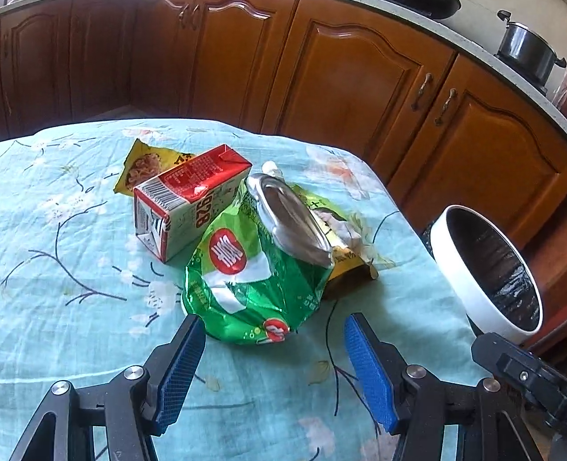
Question: Is the crushed green aluminium can at pixel (257,272) less than 55 millimetres away from where the picture was taken?
Answer: No

Question: Which sits closer to the camera, pixel (72,325) or pixel (106,111), in this frame?
Answer: pixel (72,325)

Question: Pixel (461,315) — depth in mm? Just the number.
Answer: 208

Question: Work out how far pixel (373,344) is from the camera's viewpoint. (Unit: mm) Just the number.
Answer: 89

Question: Less than 1300 millimetres between the lens and pixel (175,70)?
Answer: Yes

